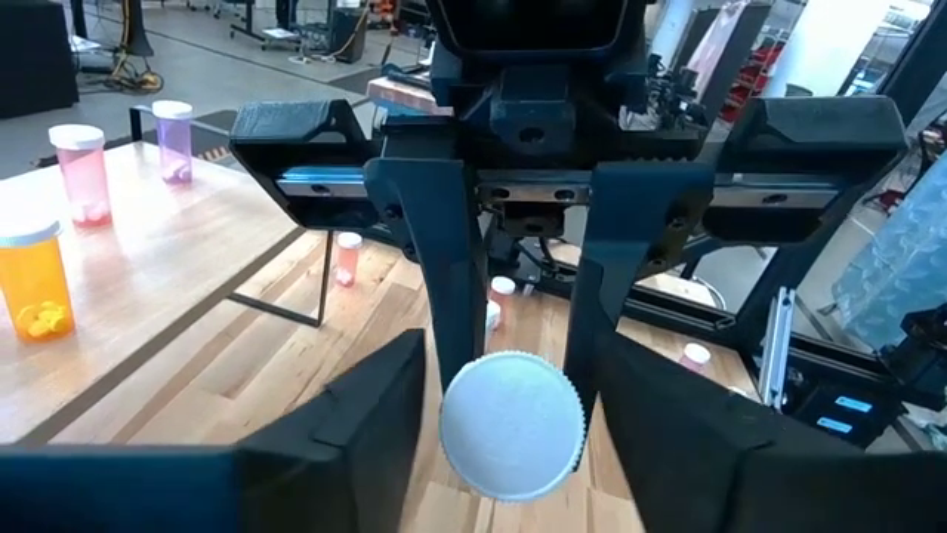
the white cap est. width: 2.8 cm
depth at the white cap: 8.9 cm
